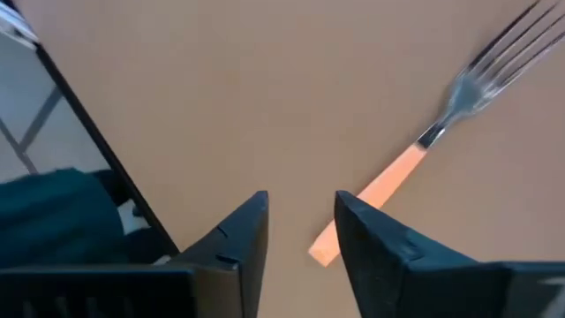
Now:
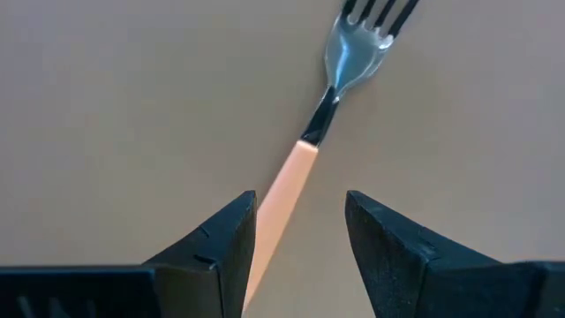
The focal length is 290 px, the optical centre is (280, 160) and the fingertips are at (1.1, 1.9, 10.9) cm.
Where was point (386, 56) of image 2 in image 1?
[493, 100]
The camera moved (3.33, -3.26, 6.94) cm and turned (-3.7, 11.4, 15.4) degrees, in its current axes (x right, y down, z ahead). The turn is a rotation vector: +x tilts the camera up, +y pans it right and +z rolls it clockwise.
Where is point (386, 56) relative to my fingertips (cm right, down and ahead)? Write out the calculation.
Match in image 1: (493, 100)
Lens distortion: small
With the camera's turn undone = (493, 100) rotated by (3.7, -11.4, -15.4) degrees = (396, 45)
Disparity in y = 45 − 56 = -11 px
Pixels from centre = 45 − 160 = -115 px
Depth = (focal length × move down − pixels from centre × move ahead) / disparity = (290 × (-3.26) − (-115) × 6.94) / (-11) = (-945.4 − (-798.1)) / (-11) = -147.3 / (-11) = 13.4 cm
Right of the camera = (x − centre x) × depth / focal length = (386 − 280) × 13.4 / 290 = 4.9 cm
Down from the camera = (y − centre y) × depth / focal length = (56 − 160) × 13.4 / 290 = -4.8 cm
Offset = (right, down, depth) − fingertips = (4.9, -4.8, 13.4) − (1.1, 1.9, 10.9) = (3.8, -6.7, 2.5) cm
If I closed now, would that point be between the fingertips? no
